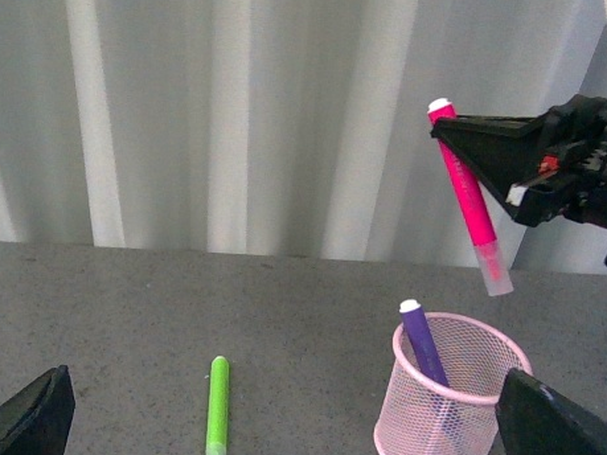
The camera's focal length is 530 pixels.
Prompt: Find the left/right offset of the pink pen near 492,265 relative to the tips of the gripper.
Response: Right: 14.9 cm

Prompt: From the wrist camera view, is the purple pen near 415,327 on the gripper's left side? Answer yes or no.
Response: No

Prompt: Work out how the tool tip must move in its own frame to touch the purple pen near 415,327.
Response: Right: 11.9 cm, down: 14.3 cm and forward: 22.3 cm

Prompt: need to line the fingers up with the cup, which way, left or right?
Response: Right

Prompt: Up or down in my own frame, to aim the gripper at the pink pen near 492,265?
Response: Down

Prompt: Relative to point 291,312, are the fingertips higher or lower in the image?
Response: Lower

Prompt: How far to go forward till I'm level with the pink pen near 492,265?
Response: 20.3 cm

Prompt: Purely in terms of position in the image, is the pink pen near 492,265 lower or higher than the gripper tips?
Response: Higher

